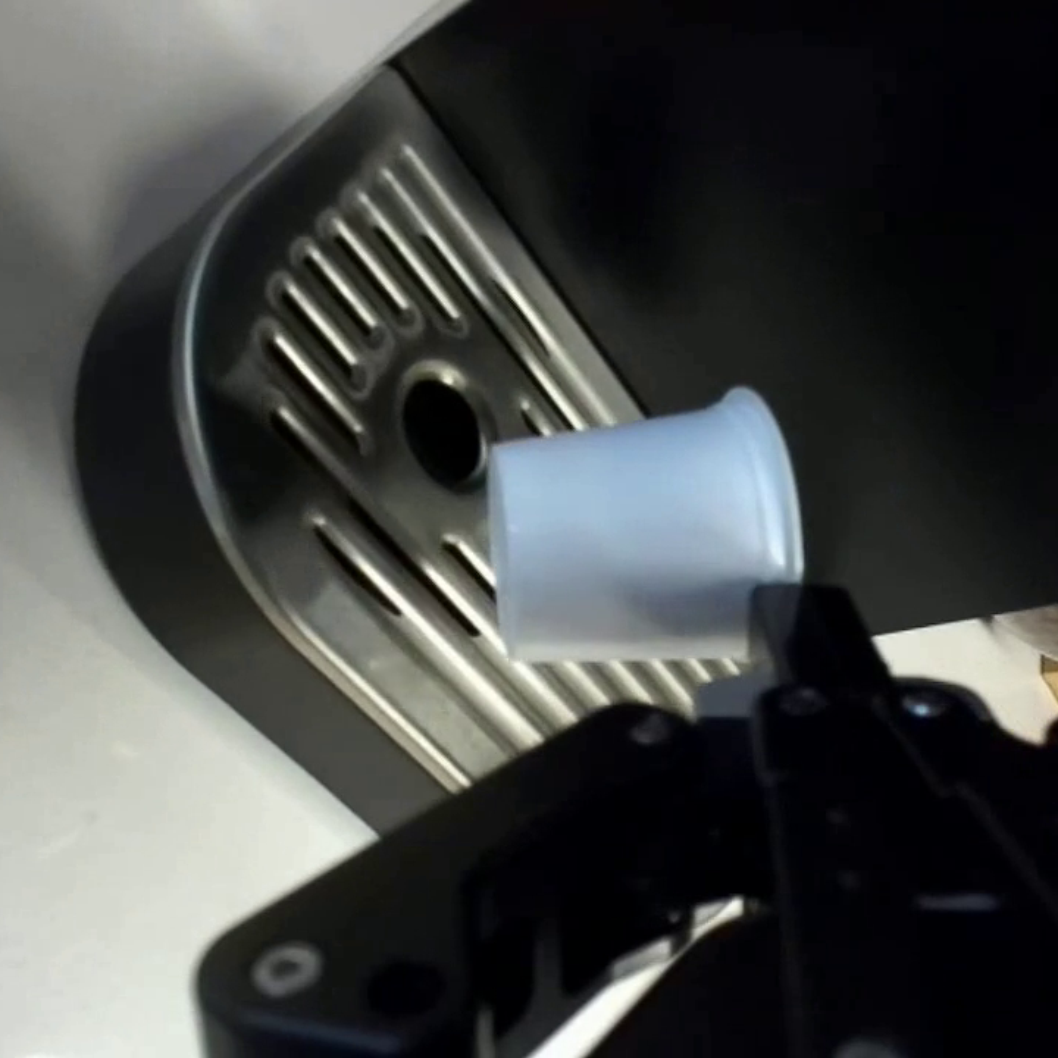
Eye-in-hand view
Left or right: which way does the coffee pod travel to reach the coffeemaker in this shot?
Answer: Left
If the fingers spread to 2.6 cm, is the coffee pod narrow enough for them? (Y/N)
Answer: N
